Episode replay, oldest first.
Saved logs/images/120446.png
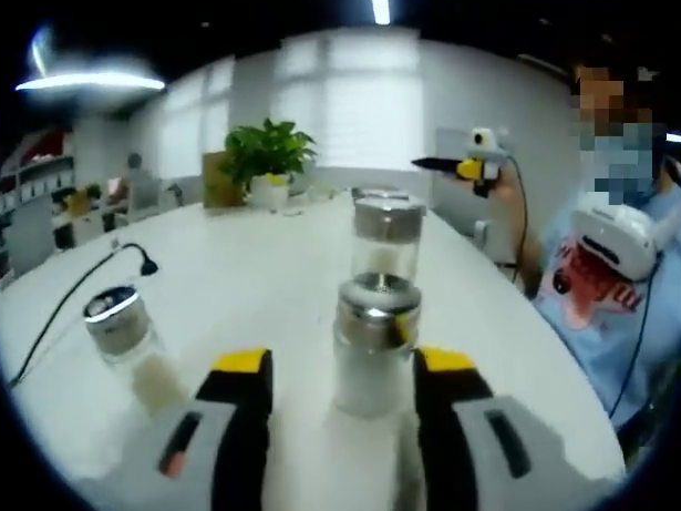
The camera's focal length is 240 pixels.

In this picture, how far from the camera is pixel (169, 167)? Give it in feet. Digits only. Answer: 9.4
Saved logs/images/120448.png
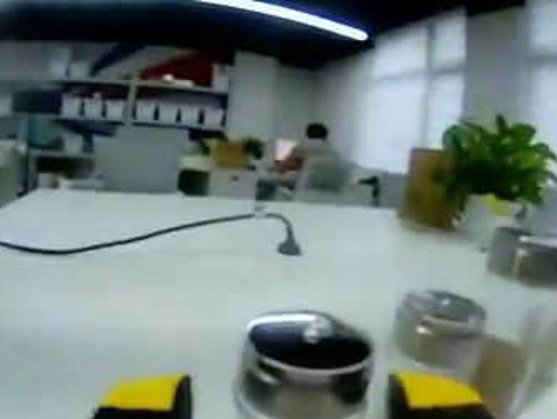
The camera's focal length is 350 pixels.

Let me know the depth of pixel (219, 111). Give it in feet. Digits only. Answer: 16.5
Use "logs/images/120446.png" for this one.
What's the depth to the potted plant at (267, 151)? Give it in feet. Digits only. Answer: 2.6
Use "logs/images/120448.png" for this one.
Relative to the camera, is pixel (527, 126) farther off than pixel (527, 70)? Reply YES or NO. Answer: NO
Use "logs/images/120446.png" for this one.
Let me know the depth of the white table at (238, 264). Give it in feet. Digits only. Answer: 1.2
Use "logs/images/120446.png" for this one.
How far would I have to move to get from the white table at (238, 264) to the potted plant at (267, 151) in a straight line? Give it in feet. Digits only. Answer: 2.0
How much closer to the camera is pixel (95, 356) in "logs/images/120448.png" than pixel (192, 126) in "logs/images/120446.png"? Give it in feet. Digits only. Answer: 7.7
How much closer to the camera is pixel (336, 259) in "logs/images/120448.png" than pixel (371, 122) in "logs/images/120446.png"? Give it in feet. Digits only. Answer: 5.2
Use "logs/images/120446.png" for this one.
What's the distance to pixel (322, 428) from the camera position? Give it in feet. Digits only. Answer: 0.4
